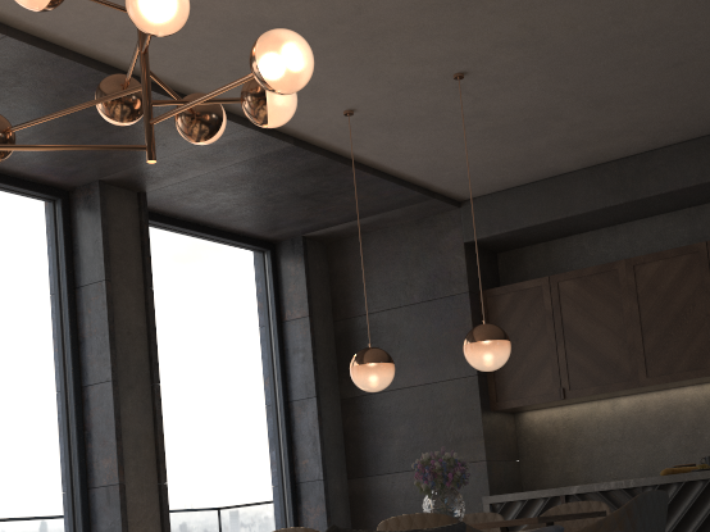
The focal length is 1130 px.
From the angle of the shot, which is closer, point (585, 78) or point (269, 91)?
point (269, 91)

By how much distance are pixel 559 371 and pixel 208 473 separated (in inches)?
97.1

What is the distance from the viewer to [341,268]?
866 centimetres

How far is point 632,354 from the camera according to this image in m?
7.32

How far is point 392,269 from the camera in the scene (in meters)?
8.38

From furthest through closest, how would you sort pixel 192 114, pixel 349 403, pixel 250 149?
pixel 349 403 > pixel 250 149 > pixel 192 114

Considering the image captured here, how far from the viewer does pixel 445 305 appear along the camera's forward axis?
8071 millimetres

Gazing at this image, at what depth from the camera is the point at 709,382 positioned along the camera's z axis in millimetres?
7335

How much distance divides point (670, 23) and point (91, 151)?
3.17 m

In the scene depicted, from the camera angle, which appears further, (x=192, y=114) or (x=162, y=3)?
(x=192, y=114)

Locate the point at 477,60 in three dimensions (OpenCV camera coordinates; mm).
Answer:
(618, -1018, 5789)

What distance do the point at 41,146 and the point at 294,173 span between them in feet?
11.0

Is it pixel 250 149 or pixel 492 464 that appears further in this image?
pixel 492 464

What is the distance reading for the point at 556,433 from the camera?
26.0ft

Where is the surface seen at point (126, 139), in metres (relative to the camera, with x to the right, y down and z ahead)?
(-1.22, -0.67, 6.37)

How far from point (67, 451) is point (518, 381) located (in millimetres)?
3027

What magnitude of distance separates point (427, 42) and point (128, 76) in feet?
5.72

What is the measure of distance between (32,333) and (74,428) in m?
0.59

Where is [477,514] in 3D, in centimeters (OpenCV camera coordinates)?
(70, 143, 638)

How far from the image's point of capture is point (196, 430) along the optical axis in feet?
24.9

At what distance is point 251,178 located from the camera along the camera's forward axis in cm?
716

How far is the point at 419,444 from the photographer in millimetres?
8028

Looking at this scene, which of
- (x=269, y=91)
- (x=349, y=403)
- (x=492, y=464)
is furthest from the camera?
(x=349, y=403)
